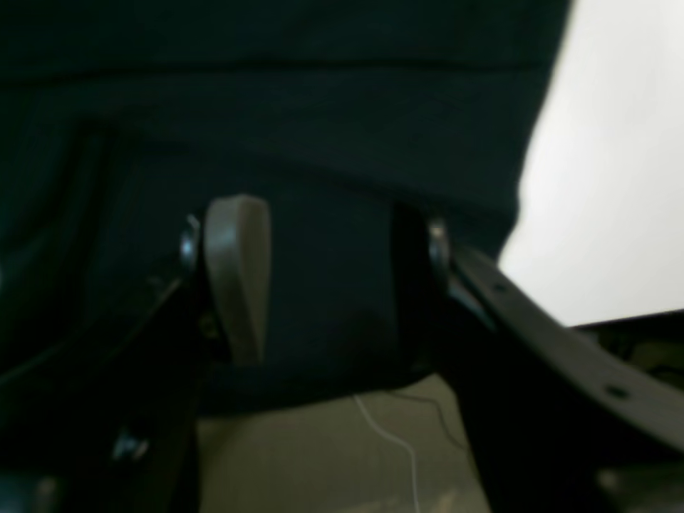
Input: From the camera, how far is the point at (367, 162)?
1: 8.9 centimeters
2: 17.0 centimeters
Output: 2
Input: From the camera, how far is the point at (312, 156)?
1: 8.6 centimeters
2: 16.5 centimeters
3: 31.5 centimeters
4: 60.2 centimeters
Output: 2
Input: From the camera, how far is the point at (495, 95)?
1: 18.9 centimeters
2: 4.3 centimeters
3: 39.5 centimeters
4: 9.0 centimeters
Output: 1
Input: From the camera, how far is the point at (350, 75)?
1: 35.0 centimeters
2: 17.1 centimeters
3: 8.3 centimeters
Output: 2
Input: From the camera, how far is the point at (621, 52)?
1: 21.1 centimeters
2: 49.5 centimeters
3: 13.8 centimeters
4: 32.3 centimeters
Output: 1
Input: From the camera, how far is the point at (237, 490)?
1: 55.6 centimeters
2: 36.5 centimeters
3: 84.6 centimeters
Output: 3
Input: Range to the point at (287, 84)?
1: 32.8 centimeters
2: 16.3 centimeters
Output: 2
